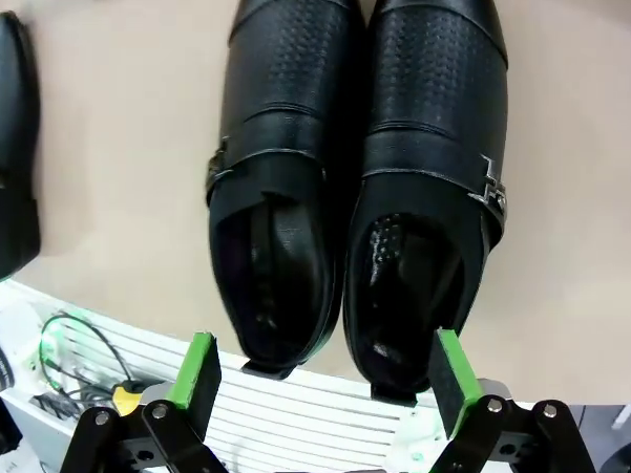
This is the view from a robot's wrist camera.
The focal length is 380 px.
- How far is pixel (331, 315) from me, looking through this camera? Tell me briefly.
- The depth of pixel (331, 315) is 0.187 m.
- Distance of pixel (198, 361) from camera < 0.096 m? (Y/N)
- N.
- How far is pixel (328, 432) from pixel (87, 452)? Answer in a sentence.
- The actual distance between pixel (328, 432) and pixel (87, 452) is close to 0.496 m.
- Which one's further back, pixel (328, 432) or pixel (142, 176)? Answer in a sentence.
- Depth comparison of pixel (328, 432) and pixel (142, 176): the farther is pixel (328, 432).
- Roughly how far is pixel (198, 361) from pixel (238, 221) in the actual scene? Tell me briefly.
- The distance from pixel (198, 361) to pixel (238, 221) is 0.075 m.
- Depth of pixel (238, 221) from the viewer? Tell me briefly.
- Pixel (238, 221) has a depth from the camera of 0.177 m.
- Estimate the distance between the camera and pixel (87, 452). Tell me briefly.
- The picture puts pixel (87, 452) at a depth of 0.077 m.
